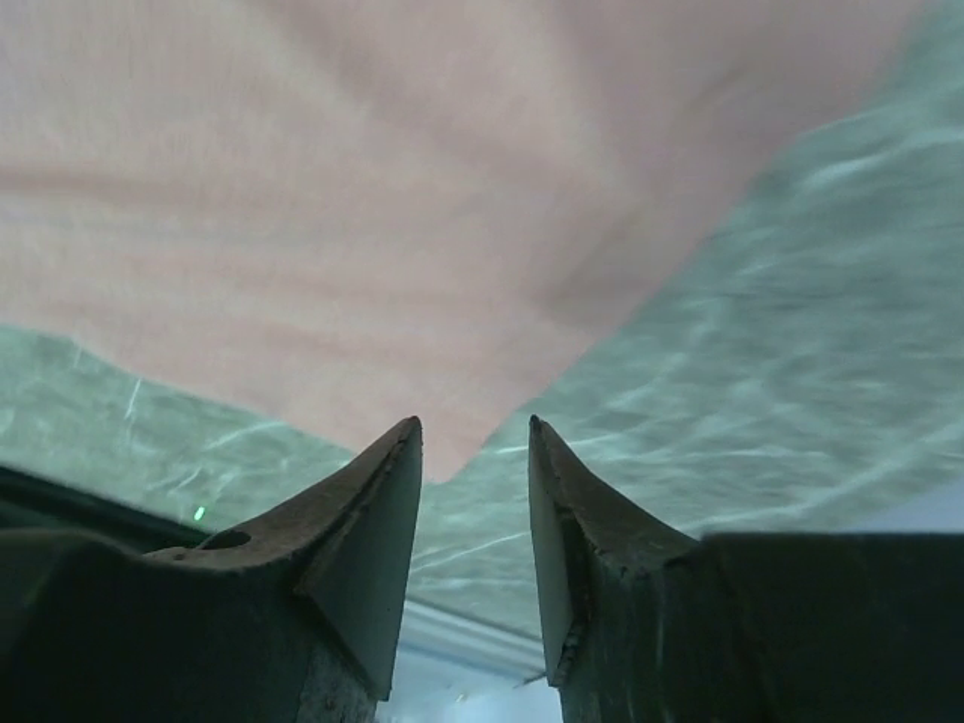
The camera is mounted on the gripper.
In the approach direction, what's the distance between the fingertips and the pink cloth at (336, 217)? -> Around 6.3 centimeters
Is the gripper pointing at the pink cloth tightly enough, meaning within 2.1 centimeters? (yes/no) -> No
